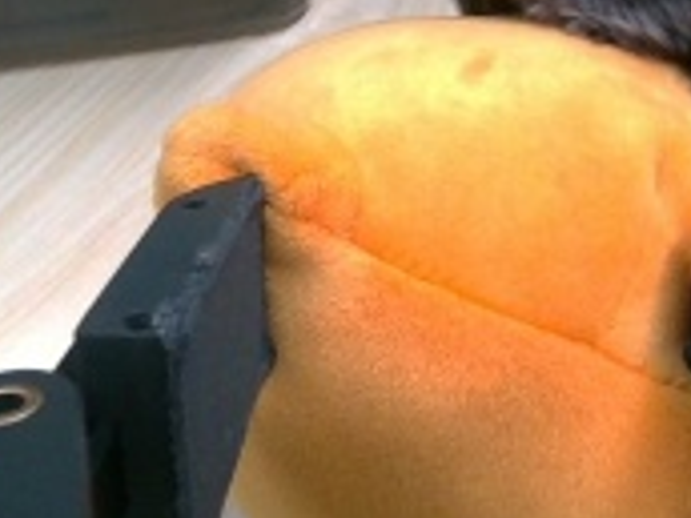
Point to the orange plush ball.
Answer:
(459,142)

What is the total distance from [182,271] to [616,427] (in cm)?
4.7

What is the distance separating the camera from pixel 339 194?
96 millimetres

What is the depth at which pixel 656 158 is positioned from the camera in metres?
0.093

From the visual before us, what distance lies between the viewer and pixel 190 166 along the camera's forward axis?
10.3cm

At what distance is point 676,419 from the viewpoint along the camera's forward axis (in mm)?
90

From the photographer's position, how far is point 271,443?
0.100 metres

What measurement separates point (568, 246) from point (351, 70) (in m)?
0.034

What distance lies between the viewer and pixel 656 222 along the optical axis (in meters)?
0.093

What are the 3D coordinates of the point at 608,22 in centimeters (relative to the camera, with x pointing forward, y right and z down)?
(12.1, 3.8, -3.4)

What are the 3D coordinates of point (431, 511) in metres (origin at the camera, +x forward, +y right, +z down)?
(0.092, 0.009, 0.026)

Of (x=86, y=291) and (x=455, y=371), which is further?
(x=86, y=291)

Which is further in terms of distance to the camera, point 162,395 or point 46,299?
point 46,299

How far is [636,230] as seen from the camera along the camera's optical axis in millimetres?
93

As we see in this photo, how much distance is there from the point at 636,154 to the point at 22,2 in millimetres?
245

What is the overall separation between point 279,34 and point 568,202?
0.244 meters

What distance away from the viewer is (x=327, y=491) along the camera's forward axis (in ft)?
0.318

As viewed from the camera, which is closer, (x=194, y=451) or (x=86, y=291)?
(x=194, y=451)
